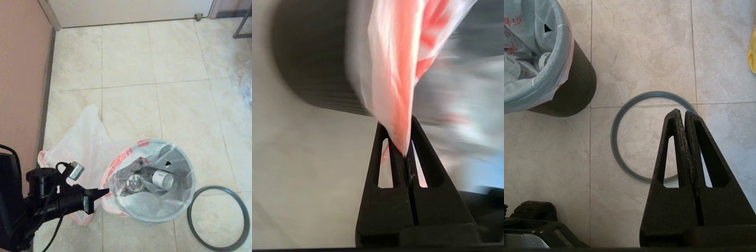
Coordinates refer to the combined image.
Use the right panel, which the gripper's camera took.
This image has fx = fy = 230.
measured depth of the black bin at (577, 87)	0.57 m.
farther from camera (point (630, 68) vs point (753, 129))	Point (630, 68).
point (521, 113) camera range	0.71 m.
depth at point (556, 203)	0.66 m.
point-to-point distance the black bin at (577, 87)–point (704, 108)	0.34 m.
